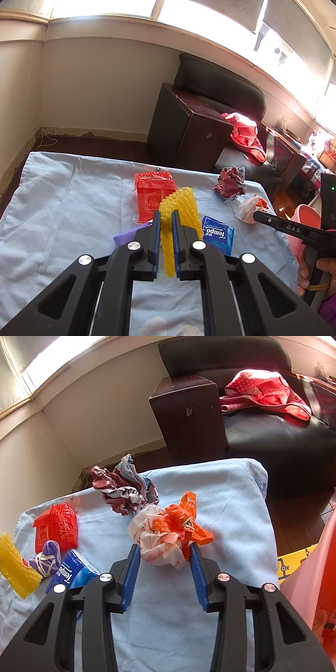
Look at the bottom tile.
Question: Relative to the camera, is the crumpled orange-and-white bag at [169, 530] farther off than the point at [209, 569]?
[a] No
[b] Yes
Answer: [b]

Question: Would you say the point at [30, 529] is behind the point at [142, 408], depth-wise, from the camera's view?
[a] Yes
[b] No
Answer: [b]

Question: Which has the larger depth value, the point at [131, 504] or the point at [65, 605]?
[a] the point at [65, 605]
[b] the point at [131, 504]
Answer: [b]

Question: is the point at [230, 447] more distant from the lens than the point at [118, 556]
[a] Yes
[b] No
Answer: [a]

